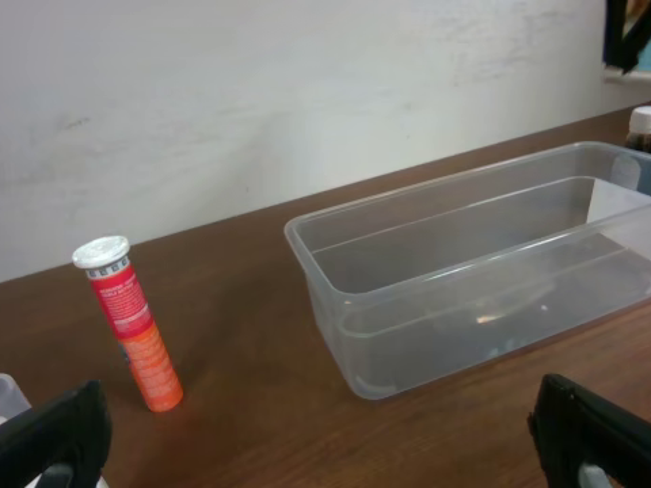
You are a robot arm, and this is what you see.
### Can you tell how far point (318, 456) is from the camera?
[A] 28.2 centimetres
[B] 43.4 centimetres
[A] 28.2 centimetres

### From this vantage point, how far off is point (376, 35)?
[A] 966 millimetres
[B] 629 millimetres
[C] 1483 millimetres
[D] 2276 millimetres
[B] 629 millimetres

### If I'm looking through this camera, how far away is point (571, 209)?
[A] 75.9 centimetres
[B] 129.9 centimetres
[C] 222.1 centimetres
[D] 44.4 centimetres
[D] 44.4 centimetres

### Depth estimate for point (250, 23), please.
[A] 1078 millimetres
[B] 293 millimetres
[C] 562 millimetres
[C] 562 millimetres

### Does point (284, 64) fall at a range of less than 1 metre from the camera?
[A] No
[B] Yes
[B] Yes

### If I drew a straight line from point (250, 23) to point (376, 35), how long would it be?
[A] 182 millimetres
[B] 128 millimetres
[A] 182 millimetres

